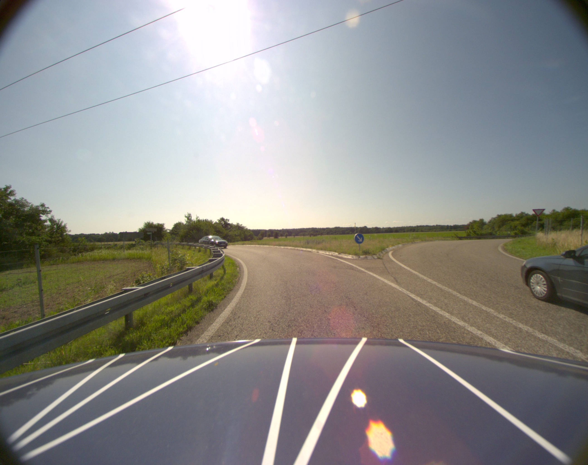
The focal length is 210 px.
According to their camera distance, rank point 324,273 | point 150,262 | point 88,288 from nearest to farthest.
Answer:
point 324,273, point 88,288, point 150,262

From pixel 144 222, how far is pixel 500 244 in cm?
6908

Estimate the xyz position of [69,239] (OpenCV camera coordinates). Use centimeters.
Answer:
(-2698, 54, 2473)

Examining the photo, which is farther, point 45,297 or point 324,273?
point 45,297

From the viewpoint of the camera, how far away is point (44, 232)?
20.5m

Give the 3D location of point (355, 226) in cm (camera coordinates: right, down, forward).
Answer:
(786, -115, 2709)

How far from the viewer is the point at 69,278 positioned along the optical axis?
12.9m

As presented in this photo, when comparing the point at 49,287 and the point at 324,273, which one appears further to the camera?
the point at 49,287

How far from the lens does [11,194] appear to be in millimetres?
17659

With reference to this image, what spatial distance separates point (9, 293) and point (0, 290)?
4.49 ft

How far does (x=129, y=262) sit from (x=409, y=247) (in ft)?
83.0

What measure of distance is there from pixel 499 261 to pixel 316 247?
32.6 ft

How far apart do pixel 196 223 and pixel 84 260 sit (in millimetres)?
32095

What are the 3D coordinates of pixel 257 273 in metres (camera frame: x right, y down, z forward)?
(-1.58, 1.61, 8.63)

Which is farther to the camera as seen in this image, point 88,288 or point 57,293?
point 88,288

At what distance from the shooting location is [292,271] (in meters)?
8.75

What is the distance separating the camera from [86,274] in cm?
1403

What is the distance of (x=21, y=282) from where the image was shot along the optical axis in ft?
40.4

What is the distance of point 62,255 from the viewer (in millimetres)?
20669

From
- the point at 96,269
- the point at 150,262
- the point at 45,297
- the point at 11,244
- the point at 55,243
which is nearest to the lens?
the point at 45,297

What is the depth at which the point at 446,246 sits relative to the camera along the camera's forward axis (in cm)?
1783

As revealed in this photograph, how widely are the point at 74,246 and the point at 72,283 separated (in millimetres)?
17926

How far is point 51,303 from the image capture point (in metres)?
8.23
